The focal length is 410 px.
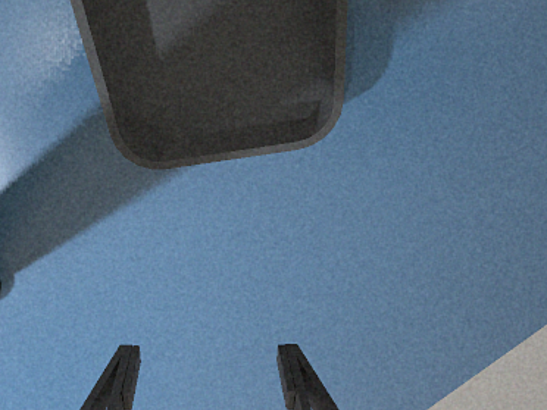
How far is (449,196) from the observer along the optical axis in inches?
15.01

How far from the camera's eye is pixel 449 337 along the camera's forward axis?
1.631 feet

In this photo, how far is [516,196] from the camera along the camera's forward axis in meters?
0.394

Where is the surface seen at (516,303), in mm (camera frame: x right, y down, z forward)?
(250, 103, 480)

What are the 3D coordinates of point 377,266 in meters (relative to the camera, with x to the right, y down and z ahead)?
(0.095, 0.058, 0.416)

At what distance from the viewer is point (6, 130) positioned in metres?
0.273

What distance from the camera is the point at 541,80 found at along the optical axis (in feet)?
1.095

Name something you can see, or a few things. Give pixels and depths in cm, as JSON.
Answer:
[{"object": "tray", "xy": [213, 9], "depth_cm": 25.7}]

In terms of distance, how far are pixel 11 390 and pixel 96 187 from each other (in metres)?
0.301

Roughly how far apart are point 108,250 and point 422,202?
0.278 metres

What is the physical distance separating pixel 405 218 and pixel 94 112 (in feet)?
0.904

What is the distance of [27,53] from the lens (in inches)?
9.81

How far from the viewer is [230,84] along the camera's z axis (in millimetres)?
285

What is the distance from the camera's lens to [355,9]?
0.278 meters
